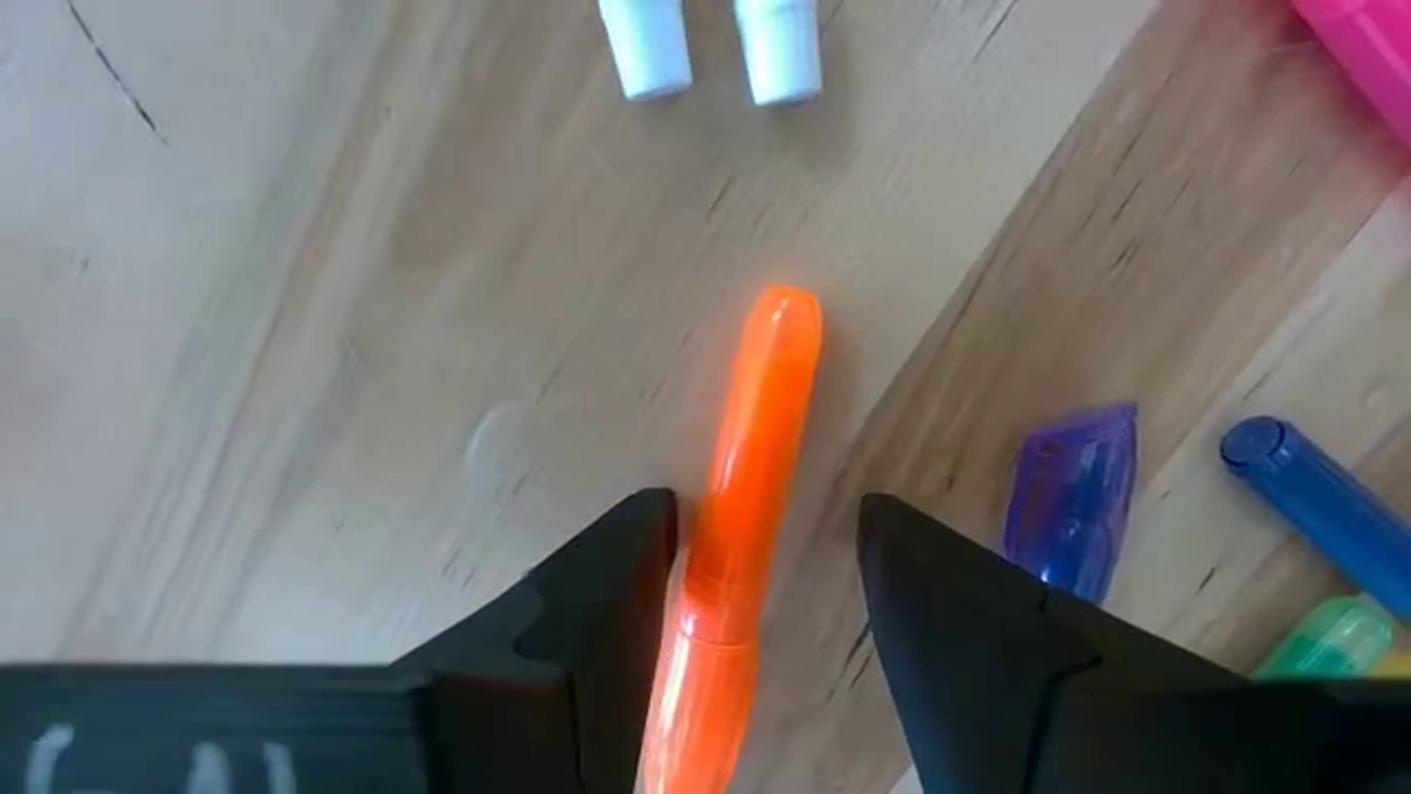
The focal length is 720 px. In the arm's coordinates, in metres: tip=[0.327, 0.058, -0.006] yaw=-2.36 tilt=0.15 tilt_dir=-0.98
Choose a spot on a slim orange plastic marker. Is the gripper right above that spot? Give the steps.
Slim orange plastic marker: at (752, 451)
Going straight down, the gripper lands at: (776, 529)
Error right in the image ~ -0.005 m
Error up in the image ~ 0.016 m
Image right, in the arm's axes = (cos(yaw), sin(yaw)) = (cos(-2.36), sin(-2.36)) = (-0.710, -0.704)
Image up, in the arm's axes = (-sin(yaw), cos(yaw)) = (0.704, -0.710)
Move = error right * image right + error up * image up = -0.005 * (-0.710, -0.704) + 0.016 * (0.704, -0.710) = (0.015, -0.008) m
Target = tip + move = (0.327, 0.058) + (0.015, -0.008) = (0.342, 0.050) m
Distance to move = sqrt(0.015**2 + (-0.008)**2) = 0.017 m
Lined up (within 0.02 m)? 0.017 < 0.02, so yes
